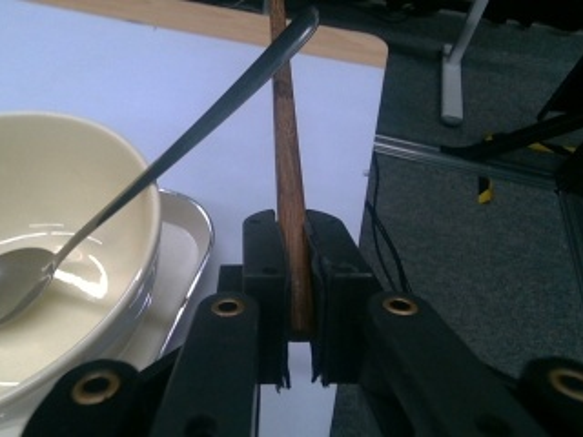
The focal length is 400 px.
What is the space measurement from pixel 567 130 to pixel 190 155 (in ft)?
4.099

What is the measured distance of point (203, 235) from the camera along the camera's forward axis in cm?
19.5

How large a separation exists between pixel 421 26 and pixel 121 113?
74.80 inches

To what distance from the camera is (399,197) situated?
1181 mm

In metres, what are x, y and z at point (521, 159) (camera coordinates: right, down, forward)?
(0.727, -0.188, 1.325)

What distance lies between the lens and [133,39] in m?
0.326

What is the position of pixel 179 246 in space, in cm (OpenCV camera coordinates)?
(-5.8, 1.5, 20.1)

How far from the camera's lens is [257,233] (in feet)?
0.303

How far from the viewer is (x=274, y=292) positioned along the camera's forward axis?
0.076 m

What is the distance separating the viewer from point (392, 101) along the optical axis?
145.1 centimetres

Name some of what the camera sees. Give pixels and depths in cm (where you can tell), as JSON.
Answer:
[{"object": "small white plate", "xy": [183, 246], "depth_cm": 20.1}, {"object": "brown chopstick", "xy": [288, 137]}, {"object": "cream bowl", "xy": [6, 182], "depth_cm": 16.2}]

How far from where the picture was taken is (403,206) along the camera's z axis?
45.64 inches

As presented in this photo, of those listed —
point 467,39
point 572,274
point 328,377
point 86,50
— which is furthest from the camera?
point 467,39

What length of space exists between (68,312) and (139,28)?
0.276m

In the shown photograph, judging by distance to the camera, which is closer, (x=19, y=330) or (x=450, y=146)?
(x=19, y=330)

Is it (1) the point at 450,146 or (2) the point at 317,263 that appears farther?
(1) the point at 450,146

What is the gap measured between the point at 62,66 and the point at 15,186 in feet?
0.568

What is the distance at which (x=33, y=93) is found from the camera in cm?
26.7
